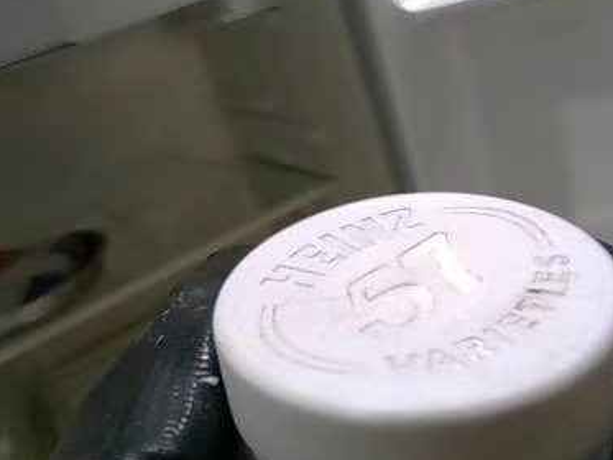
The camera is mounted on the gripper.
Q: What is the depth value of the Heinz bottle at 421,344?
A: 58 millimeters
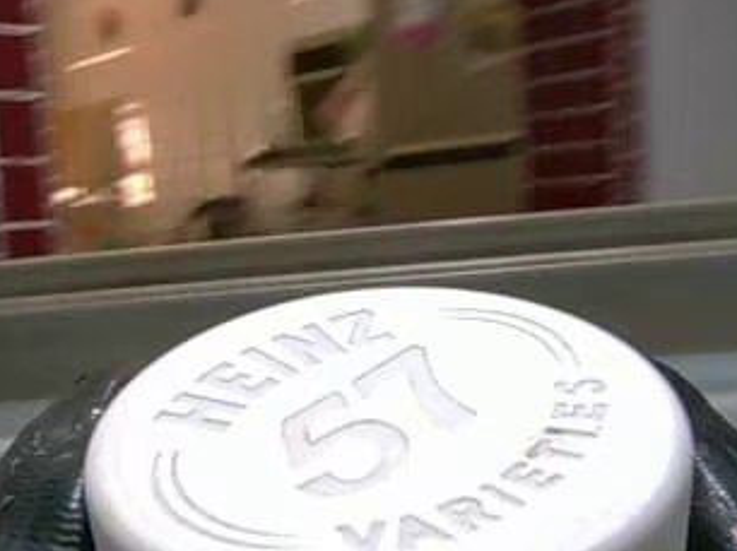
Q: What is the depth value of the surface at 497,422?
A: 65 millimeters
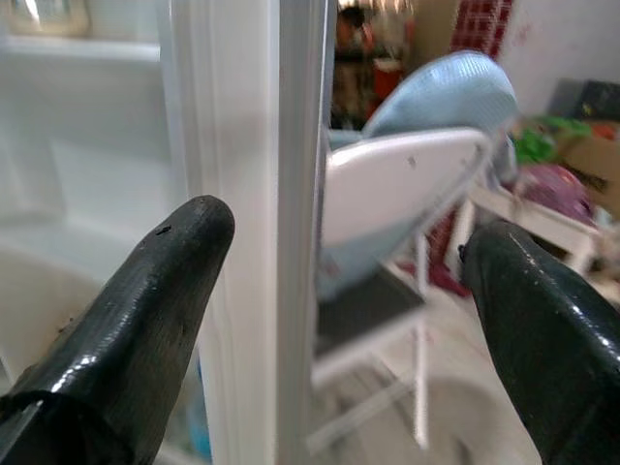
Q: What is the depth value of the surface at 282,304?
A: 357 millimeters
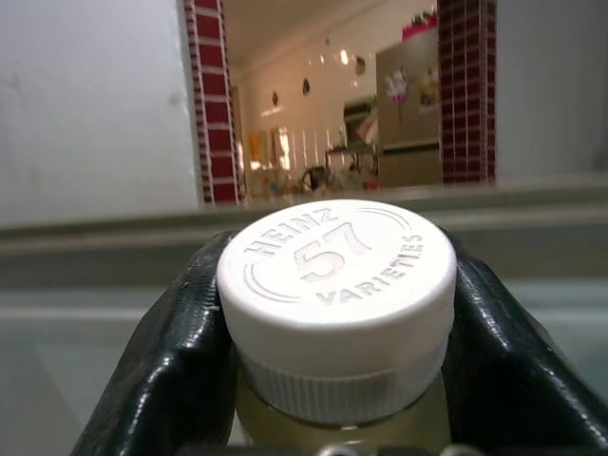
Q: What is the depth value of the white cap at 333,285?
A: 61 millimeters
